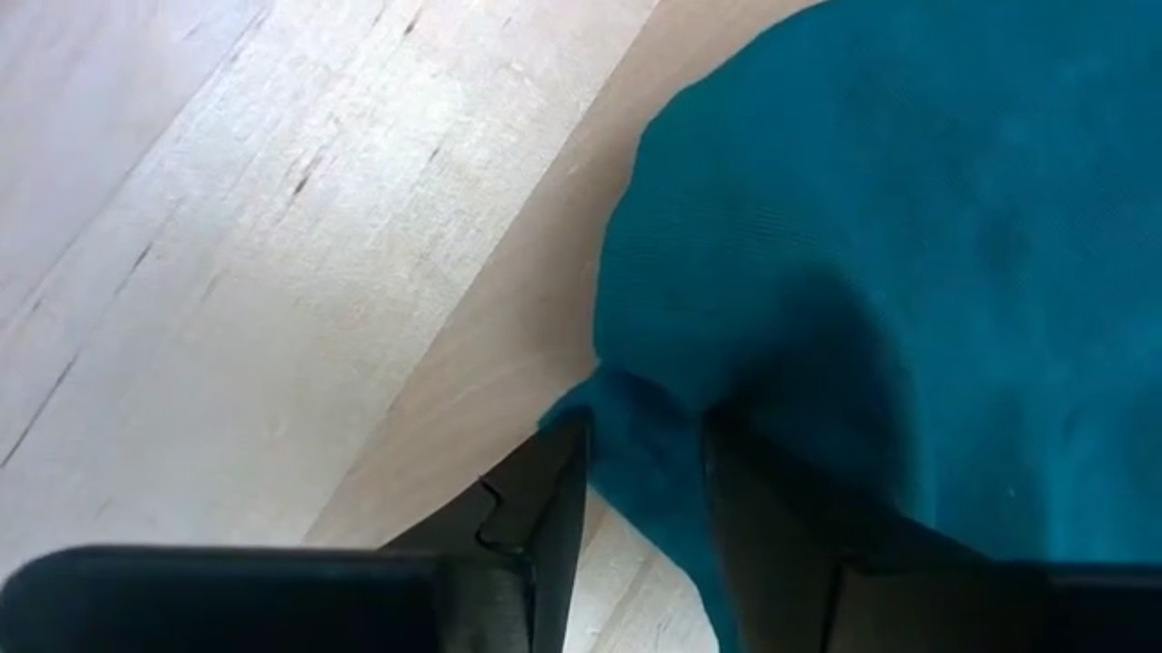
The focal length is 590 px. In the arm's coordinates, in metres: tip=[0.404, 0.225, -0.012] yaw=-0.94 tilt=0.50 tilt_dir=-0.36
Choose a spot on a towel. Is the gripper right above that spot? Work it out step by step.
Towel: at (640, 476)
Spot straight below the gripper: (640, 435)
Offset right in the image ~ -0.005 m
Offset up in the image ~ -0.004 m
Image right, in the arm's axes = (cos(yaw), sin(yaw)) = (cos(-0.94), sin(-0.94)) = (0.590, -0.808)
Image up, in the arm's axes = (-sin(yaw), cos(yaw)) = (0.808, 0.590)
Move = offset right * image right + offset up * image up = -0.005 * (0.590, -0.808) + (-0.004) * (0.808, 0.590) = (-0.006, 0.002) m
Goal = tip + move = (0.404, 0.225) + (-0.006, 0.002) = (0.398, 0.227) m
Distance to move = sqrt((-0.006)**2 + 0.002**2) = 0.006 m
Lined up (within 0.02 m)? 0.006 < 0.02, so yes
